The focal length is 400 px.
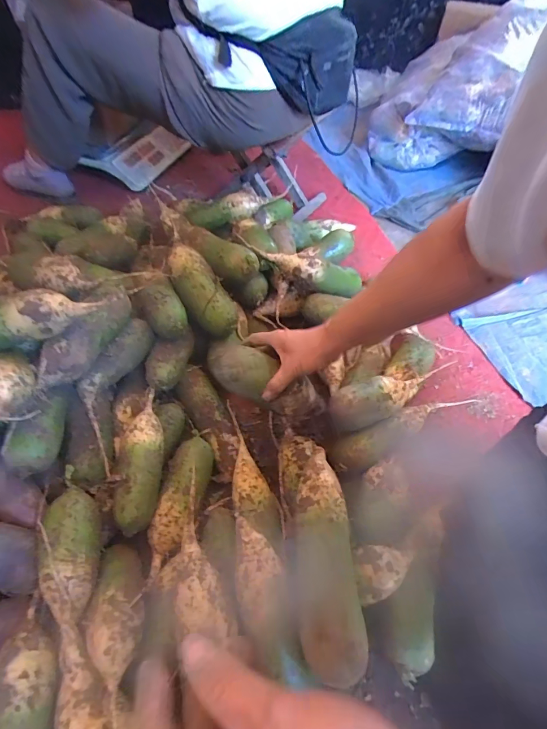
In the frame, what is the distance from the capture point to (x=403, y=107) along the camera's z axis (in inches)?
47.09

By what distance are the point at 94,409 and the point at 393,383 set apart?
0.45 meters

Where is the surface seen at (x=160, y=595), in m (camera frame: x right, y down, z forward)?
(-0.132, 0.270, 0.465)

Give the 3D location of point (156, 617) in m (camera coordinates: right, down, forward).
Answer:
(-0.133, 0.287, 0.453)

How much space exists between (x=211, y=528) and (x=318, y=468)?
0.17 m

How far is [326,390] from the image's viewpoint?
71.1 centimetres

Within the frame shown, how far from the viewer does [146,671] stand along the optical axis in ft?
1.39

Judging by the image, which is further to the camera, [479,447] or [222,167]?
[222,167]

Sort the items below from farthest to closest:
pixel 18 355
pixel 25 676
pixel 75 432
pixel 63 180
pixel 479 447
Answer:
1. pixel 63 180
2. pixel 479 447
3. pixel 75 432
4. pixel 18 355
5. pixel 25 676

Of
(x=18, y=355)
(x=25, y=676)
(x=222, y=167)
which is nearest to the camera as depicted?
(x=25, y=676)

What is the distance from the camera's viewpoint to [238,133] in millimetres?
794

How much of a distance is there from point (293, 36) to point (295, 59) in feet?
0.10

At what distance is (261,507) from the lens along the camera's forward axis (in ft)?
1.76

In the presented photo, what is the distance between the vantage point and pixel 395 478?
1.820 feet

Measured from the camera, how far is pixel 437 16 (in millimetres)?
1716

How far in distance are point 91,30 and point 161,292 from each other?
0.51m

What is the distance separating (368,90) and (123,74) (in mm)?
1157

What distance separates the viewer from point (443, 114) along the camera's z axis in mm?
1097

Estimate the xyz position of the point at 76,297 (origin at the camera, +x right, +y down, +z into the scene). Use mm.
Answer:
(-281, -96, 568)

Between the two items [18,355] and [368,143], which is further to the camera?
[368,143]

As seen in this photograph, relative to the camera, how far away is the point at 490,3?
1.62m

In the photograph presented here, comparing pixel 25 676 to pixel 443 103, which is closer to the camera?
pixel 25 676

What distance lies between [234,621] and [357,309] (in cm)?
36.4
